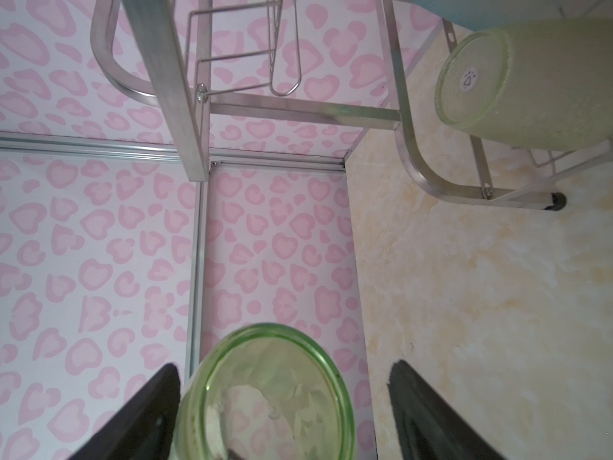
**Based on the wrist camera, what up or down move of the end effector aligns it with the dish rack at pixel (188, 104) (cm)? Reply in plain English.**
Offset is 8cm up.

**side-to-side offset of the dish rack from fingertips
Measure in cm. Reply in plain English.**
4cm left.

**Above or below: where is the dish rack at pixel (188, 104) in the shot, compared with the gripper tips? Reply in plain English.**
In the shot, the dish rack at pixel (188, 104) is above the gripper tips.

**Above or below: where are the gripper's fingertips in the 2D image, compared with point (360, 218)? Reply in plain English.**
In the 2D image, the gripper's fingertips are below point (360, 218).

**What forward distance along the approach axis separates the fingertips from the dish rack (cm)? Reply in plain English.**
Still 6cm.

